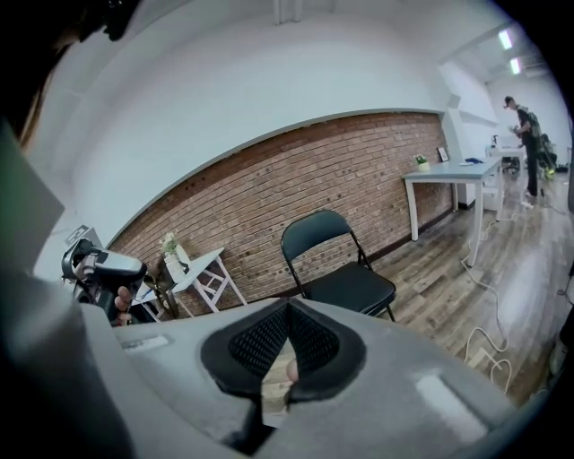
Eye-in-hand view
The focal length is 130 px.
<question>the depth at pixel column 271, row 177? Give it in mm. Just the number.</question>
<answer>1053</answer>
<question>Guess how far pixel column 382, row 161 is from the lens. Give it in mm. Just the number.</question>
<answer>1062</answer>
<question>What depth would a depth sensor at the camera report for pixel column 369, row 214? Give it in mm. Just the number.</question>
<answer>1180</answer>
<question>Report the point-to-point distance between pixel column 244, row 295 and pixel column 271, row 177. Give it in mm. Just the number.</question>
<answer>1175</answer>
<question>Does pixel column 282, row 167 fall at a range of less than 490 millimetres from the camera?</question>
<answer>No</answer>
